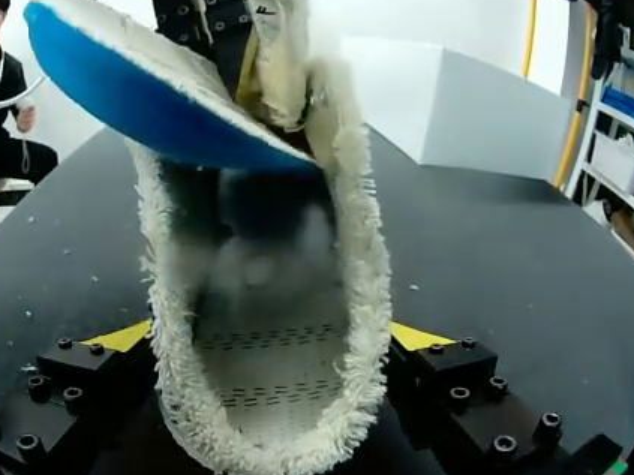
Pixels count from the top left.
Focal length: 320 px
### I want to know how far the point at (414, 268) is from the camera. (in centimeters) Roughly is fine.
~19 centimeters.

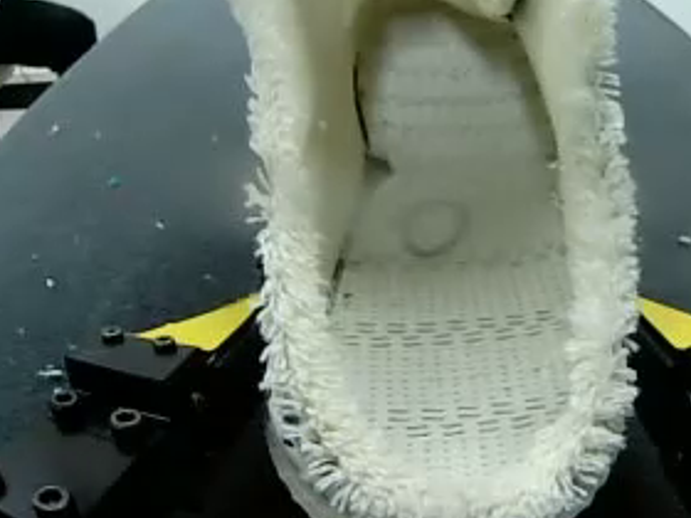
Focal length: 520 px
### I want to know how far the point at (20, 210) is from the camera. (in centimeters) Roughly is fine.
~18 centimeters.

